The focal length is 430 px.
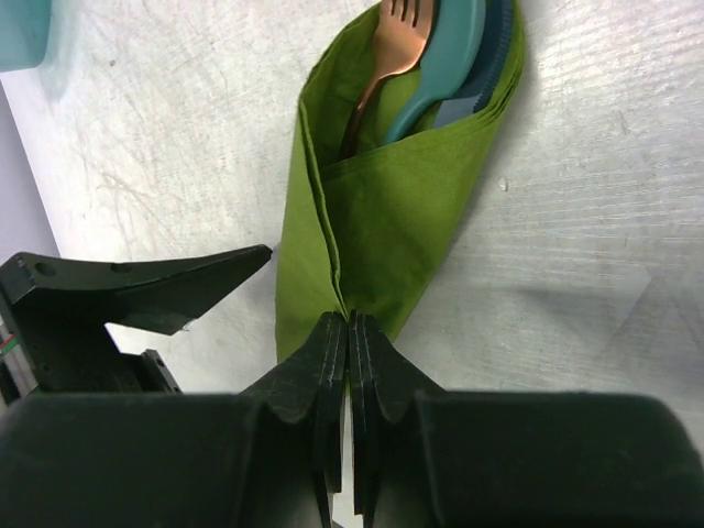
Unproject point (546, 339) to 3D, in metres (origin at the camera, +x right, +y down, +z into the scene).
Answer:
(0.070, 0.028, 0.155)

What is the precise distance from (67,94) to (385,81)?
411 mm

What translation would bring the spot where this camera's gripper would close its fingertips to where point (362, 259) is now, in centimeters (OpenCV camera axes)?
(0.8, -2.0, 2.5)

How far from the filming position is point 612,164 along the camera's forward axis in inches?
4.92

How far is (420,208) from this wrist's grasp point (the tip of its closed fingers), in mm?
49

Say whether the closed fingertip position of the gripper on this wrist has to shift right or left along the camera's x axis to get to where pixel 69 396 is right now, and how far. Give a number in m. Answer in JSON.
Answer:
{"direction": "left", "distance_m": 0.019}

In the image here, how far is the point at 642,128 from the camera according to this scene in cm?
11.7

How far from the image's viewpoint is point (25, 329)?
0.529 feet

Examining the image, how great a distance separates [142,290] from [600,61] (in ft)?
0.651

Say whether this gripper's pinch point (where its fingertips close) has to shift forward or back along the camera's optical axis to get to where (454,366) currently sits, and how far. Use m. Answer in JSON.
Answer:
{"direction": "forward", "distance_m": 0.038}

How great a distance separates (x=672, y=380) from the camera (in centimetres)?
13.0

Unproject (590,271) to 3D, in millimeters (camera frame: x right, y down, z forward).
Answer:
(77, 3, 138)

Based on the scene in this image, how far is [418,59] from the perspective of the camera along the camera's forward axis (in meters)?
0.145

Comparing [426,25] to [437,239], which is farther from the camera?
[437,239]

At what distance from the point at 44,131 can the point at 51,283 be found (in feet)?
1.522

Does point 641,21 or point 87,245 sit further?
point 87,245

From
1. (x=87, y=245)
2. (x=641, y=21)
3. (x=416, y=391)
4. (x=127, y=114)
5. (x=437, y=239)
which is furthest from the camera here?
(x=87, y=245)

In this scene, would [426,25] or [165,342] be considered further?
[165,342]

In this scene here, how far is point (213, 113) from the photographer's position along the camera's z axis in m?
0.259

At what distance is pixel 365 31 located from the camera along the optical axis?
0.153m

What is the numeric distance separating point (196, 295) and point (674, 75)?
0.217 metres

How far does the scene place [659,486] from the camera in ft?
0.095

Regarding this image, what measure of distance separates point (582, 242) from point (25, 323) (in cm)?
20.1

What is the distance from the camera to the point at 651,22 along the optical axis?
110mm

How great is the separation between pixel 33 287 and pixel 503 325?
0.179 meters

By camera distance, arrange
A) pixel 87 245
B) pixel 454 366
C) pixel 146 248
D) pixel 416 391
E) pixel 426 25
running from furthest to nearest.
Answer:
pixel 87 245 > pixel 146 248 > pixel 454 366 > pixel 426 25 > pixel 416 391

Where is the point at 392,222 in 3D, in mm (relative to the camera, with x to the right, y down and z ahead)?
(16, -15, 166)
